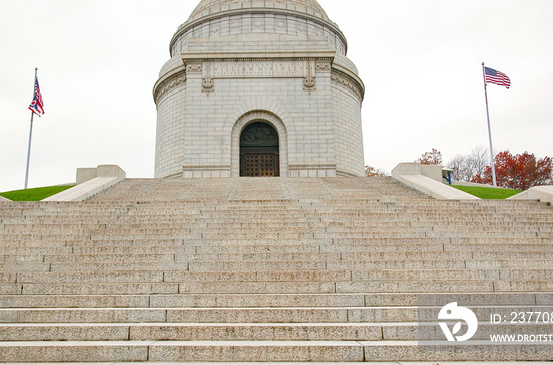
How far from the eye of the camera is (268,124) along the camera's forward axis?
2438cm

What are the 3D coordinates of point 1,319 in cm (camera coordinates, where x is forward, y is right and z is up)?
(552, -333, -165)

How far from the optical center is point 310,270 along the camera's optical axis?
7.02 meters

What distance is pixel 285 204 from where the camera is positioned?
1184cm

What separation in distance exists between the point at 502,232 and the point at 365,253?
3.45 meters

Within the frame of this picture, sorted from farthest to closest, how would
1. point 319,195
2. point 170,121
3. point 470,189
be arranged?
1. point 170,121
2. point 470,189
3. point 319,195

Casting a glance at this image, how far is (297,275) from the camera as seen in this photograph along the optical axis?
271 inches

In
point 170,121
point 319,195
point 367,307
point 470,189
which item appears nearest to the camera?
point 367,307

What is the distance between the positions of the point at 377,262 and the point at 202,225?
3.89m

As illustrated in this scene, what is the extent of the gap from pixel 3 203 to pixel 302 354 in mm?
10753

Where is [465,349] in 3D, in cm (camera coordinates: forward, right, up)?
(477, 190, -168)

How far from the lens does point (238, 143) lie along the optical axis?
77.3 ft

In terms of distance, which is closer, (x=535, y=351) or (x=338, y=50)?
(x=535, y=351)

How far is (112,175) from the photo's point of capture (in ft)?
55.3

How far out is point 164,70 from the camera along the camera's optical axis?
3022cm

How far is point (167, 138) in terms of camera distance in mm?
28437

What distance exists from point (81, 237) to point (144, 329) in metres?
4.57

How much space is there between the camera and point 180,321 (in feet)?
18.1

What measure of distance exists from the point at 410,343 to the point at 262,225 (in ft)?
17.1

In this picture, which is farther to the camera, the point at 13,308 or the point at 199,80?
the point at 199,80

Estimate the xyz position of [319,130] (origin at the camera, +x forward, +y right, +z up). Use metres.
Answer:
(23.65, 2.18, 2.66)

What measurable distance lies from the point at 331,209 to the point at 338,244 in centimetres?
286

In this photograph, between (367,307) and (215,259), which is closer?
(367,307)
